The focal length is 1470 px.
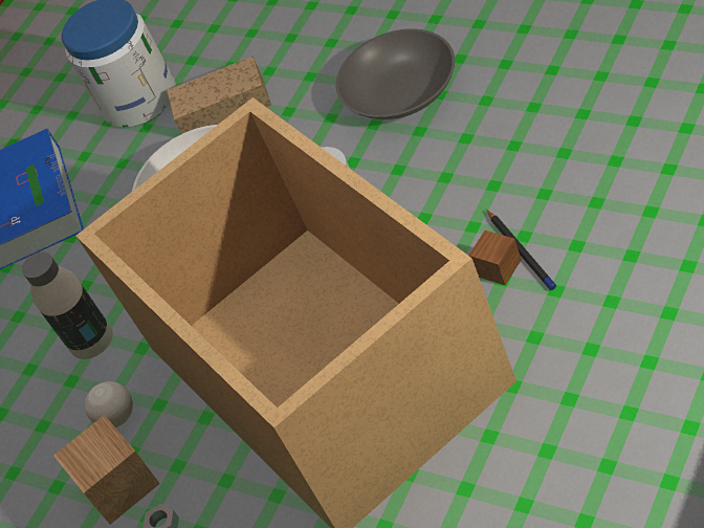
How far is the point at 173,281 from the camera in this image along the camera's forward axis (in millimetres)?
1353

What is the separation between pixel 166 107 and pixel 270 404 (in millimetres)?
593

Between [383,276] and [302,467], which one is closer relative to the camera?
[302,467]

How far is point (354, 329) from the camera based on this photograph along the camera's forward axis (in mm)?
1336

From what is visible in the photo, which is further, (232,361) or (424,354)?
(232,361)

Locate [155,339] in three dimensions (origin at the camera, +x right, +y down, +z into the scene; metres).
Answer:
(-0.176, 0.068, 1.319)

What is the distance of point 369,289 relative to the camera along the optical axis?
53.57 inches

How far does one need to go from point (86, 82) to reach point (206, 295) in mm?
316

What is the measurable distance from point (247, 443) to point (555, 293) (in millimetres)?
301

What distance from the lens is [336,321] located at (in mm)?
1348

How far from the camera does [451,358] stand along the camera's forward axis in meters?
1.18

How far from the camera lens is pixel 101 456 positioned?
1.26 metres

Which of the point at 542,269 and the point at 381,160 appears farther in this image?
the point at 381,160

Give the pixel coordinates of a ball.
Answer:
(109, 402)

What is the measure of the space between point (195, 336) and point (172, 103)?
46.7cm

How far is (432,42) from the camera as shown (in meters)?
1.52

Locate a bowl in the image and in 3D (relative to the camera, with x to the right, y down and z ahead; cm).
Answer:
[395, 73], at (4.5, -19.8, 153.4)

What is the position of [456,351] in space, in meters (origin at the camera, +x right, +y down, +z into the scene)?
(0.083, 0.070, 1.176)

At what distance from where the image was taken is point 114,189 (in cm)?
155.3

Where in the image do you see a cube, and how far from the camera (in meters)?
(107, 469), 1.250 meters

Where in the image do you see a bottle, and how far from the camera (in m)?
(67, 307), 1.357 m
